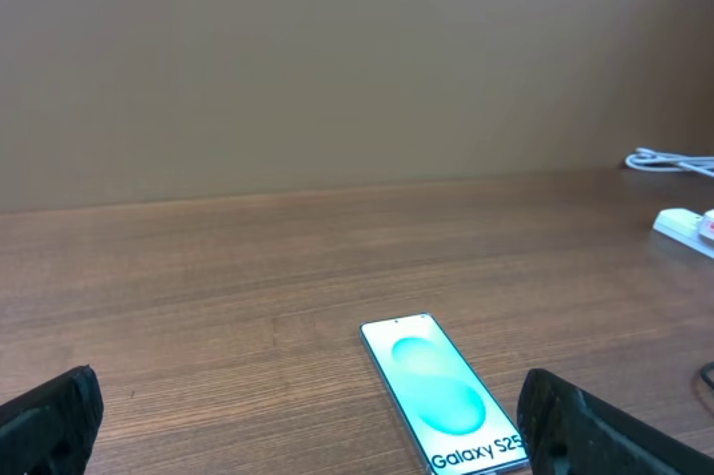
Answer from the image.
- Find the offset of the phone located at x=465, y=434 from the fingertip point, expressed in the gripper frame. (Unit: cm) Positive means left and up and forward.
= (-9.8, -16.8, 12.6)
